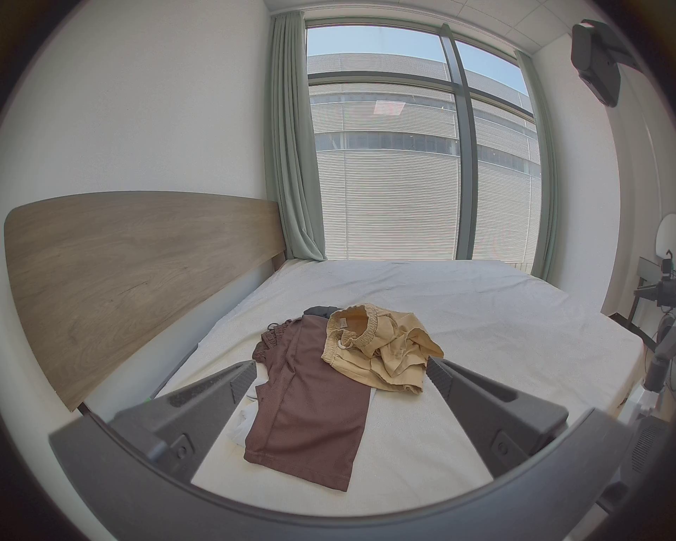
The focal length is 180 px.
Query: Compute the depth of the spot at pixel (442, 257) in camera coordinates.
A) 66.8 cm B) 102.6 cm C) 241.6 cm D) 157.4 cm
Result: D) 157.4 cm
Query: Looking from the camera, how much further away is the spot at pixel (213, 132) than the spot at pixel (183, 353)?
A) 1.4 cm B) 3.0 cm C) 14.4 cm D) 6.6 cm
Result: C) 14.4 cm
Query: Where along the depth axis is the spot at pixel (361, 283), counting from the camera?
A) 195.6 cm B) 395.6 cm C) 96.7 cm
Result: C) 96.7 cm
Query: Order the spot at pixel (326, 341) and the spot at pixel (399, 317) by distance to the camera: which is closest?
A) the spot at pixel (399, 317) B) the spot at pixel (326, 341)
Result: B) the spot at pixel (326, 341)
